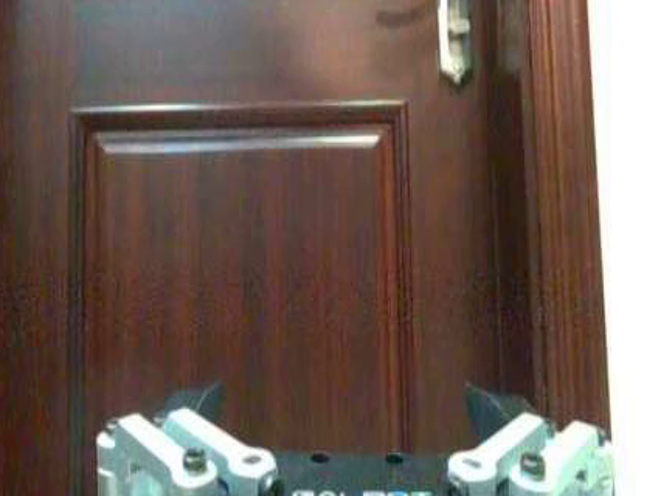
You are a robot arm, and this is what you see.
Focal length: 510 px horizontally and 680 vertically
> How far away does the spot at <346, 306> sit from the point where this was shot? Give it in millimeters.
681 millimeters
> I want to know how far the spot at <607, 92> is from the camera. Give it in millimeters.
613 millimeters
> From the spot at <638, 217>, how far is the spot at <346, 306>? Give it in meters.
0.363 meters
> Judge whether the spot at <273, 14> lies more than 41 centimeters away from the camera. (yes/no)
yes
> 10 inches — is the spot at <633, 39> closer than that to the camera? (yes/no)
no
